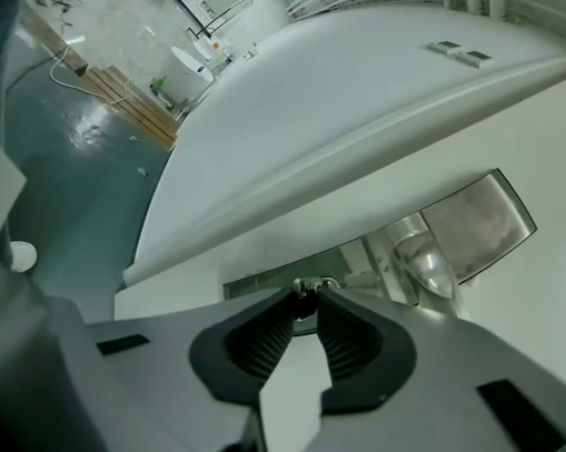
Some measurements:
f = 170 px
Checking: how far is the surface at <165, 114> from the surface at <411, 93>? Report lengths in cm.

~249.4 cm

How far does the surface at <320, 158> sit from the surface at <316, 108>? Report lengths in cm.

~19.5 cm

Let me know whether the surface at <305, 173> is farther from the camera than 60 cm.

Nope

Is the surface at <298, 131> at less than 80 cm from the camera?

Yep

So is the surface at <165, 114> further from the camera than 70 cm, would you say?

Yep

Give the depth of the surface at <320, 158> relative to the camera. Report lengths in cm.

~24.3 cm

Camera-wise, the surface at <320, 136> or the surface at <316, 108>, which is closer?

The surface at <320, 136>

